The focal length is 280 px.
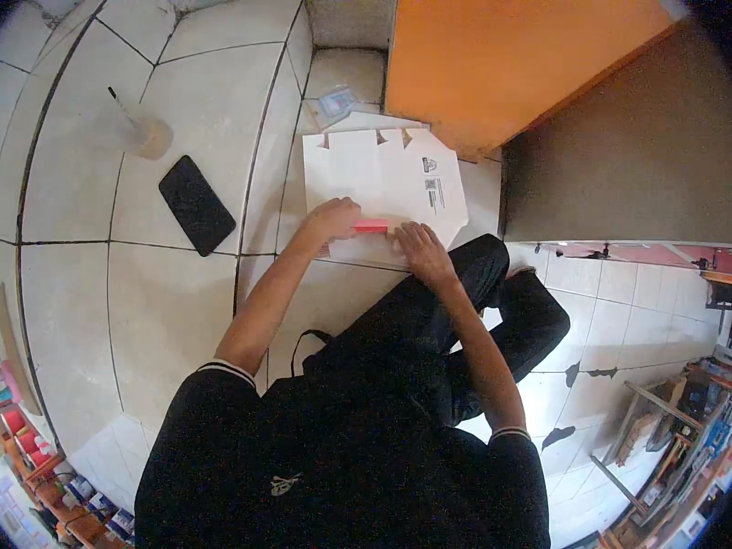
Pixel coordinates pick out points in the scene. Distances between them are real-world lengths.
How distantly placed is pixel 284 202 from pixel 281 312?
333 millimetres

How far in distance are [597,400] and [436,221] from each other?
1.720 meters

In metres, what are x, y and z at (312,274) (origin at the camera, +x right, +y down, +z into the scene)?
(-0.116, 0.001, 0.602)

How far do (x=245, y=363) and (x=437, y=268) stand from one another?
0.366 metres

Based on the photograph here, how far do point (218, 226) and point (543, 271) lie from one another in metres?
1.265

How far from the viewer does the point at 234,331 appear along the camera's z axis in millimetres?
336

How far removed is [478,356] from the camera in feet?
1.376

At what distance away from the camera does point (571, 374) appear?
1120mm

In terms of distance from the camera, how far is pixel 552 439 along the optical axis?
3.790 ft

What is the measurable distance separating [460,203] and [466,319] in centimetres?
27.2

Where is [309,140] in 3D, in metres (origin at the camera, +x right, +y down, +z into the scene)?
(-0.126, -0.309, 0.586)

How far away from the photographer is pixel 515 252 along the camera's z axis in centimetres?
116.8

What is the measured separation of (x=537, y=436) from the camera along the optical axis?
1.171 m

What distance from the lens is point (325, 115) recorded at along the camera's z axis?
1.935 feet

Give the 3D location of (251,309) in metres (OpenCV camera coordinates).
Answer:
(-0.153, 0.047, 0.352)

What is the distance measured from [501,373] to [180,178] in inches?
23.92

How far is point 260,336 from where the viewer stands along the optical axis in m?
0.342

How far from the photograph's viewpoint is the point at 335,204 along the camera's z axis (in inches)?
18.50
